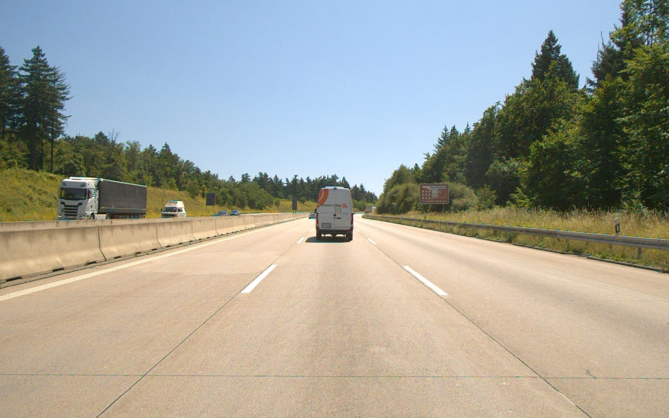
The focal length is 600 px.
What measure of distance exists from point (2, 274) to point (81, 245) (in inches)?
159

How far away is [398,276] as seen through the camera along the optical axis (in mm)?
13835

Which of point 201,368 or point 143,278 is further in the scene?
point 143,278

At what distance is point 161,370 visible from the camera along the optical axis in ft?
18.6

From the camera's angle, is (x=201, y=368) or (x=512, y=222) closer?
(x=201, y=368)

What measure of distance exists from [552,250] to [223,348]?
65.2ft

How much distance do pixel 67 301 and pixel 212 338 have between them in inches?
156

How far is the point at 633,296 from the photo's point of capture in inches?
423

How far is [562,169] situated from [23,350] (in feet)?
166

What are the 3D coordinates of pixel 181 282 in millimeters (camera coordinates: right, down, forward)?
(-3126, 1441, 12297)

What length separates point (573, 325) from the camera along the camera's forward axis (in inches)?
311

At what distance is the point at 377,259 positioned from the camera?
18576 mm

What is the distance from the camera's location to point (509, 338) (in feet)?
23.5

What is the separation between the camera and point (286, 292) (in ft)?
36.2

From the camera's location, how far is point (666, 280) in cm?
1334

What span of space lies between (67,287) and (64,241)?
4283 millimetres

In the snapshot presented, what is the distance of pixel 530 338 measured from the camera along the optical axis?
7.12m

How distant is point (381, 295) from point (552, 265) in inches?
325

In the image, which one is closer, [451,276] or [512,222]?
[451,276]

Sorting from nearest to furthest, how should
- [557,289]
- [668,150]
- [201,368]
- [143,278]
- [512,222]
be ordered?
[201,368] < [557,289] < [143,278] < [512,222] < [668,150]

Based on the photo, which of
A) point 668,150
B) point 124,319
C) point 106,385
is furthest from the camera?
point 668,150

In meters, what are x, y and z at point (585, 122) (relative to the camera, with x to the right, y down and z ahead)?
(25.67, -8.41, 60.59)

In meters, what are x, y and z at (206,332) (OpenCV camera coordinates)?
(-1.56, 1.44, 7.35)
